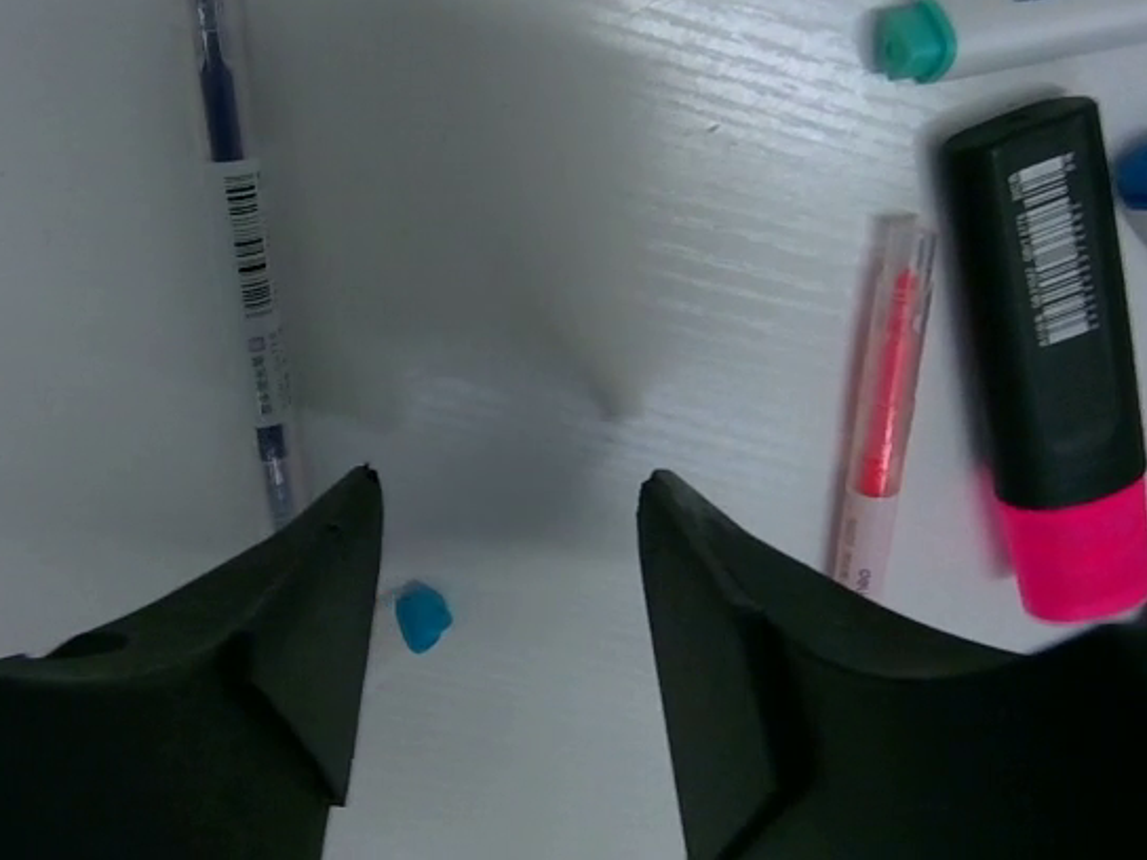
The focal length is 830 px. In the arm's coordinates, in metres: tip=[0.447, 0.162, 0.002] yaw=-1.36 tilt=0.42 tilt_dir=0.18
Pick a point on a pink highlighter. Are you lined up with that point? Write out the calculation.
Pink highlighter: at (1057, 357)
Going straight down, the gripper lands at: (509, 441)
Error right in the picture ≈ 0.095 m
Error up in the picture ≈ 0.023 m
Picture right, in the arm's axes = (cos(yaw), sin(yaw)) = (cos(-1.36), sin(-1.36)) = (0.209, -0.978)
Picture up, in the arm's axes = (-sin(yaw), cos(yaw)) = (0.978, 0.209)
Move = error right × picture right + error up × picture up = 0.095 × (0.209, -0.978) + 0.023 × (0.978, 0.209) = (0.042, -0.088) m
Goal = tip + move = (0.447, 0.162) + (0.042, -0.088) = (0.489, 0.074) m
Distance to move = √(0.042² + (-0.088)²) = 0.098 m
Lined up (within 0.02 m)? 0.098 ≥ 0.02, so no
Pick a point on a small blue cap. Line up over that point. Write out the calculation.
Small blue cap: at (422, 618)
Going straight down, the gripper lands at: (509, 441)
Error right in the picture ≈ -0.019 m
Error up in the picture ≈ -0.041 m
Picture right, in the arm's axes = (cos(yaw), sin(yaw)) = (cos(-1.36), sin(-1.36)) = (0.209, -0.978)
Picture up, in the arm's axes = (-sin(yaw), cos(yaw)) = (0.978, 0.209)
Move = error right × picture right + error up × picture up = -0.019 × (0.209, -0.978) + (-0.041) × (0.978, 0.209) = (-0.044, 0.010) m
Goal = tip + move = (0.447, 0.162) + (-0.044, 0.010) = (0.403, 0.172) m
Distance to move = √((-0.044)² + 0.010²) = 0.045 m
Lined up already (within 0.02 m)? 0.045 ≥ 0.02, so no
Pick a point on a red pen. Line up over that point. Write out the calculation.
Red pen: at (884, 397)
Going straight down, the gripper lands at: (509, 441)
Error right in the picture ≈ 0.071 m
Error up in the picture ≈ 0.010 m
Picture right, in the arm's axes = (cos(yaw), sin(yaw)) = (cos(-1.36), sin(-1.36)) = (0.209, -0.978)
Picture up, in the arm's axes = (-sin(yaw), cos(yaw)) = (0.978, 0.209)
Move = error right × picture right + error up × picture up = 0.071 × (0.209, -0.978) + 0.010 × (0.978, 0.209) = (0.025, -0.067) m
Goal = tip + move = (0.447, 0.162) + (0.025, -0.067) = (0.472, 0.095) m
Distance to move = √(0.025² + (-0.067)²) = 0.072 m
Lined up already (within 0.02 m)? 0.072 ≥ 0.02, so no
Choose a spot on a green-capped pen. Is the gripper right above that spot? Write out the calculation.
Green-capped pen: at (1038, 20)
Going straight down, the gripper lands at: (509, 441)
Error right in the picture ≈ 0.081 m
Error up in the picture ≈ 0.077 m
Picture right, in the arm's axes = (cos(yaw), sin(yaw)) = (cos(-1.36), sin(-1.36)) = (0.209, -0.978)
Picture up, in the arm's axes = (-sin(yaw), cos(yaw)) = (0.978, 0.209)
Move = error right × picture right + error up × picture up = 0.081 × (0.209, -0.978) + 0.077 × (0.978, 0.209) = (0.092, -0.063) m
Goal = tip + move = (0.447, 0.162) + (0.092, -0.063) = (0.539, 0.099) m
Distance to move = √(0.092² + (-0.063)²) = 0.112 m
Lined up (within 0.02 m)? 0.112 ≥ 0.02, so no
